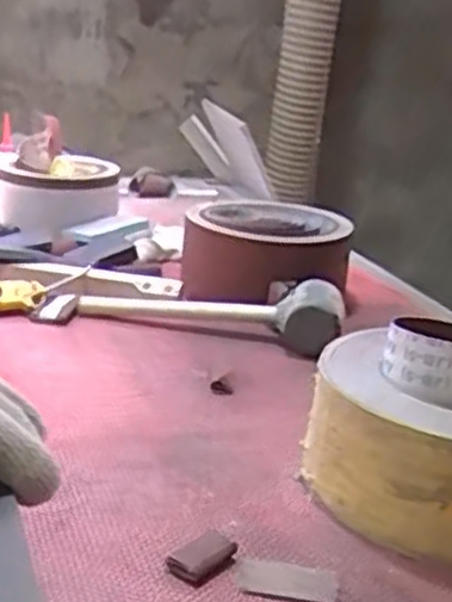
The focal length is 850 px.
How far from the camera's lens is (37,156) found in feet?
5.331

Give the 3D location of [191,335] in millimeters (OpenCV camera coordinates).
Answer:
(-46, 46, 1111)

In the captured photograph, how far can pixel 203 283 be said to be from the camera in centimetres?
132.0

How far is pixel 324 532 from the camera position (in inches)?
27.87

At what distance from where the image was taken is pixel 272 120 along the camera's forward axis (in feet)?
8.014

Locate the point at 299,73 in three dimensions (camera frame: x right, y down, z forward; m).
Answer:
(0.187, -0.584, 2.315)

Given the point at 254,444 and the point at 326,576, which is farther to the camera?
the point at 254,444

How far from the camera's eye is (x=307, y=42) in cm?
224.9

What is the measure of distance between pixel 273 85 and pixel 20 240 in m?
1.115

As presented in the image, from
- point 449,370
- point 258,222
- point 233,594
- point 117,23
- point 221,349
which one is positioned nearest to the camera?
point 233,594

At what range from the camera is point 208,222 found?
48.87 inches

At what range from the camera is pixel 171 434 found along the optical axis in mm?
846

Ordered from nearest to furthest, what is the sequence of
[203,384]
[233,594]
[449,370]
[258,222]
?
[233,594]
[449,370]
[203,384]
[258,222]

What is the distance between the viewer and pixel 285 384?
3.312 feet

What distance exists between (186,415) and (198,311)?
0.283 metres

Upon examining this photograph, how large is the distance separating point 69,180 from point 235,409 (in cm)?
78.2

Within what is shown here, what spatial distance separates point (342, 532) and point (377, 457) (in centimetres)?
7.7

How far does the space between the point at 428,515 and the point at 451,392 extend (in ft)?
0.351

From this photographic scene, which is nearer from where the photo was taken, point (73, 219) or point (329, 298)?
point (329, 298)

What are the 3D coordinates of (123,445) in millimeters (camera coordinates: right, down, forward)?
(-99, 139, 804)

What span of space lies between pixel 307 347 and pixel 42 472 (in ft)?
2.705

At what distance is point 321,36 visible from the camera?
2.197 meters

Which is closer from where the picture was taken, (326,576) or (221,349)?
(326,576)
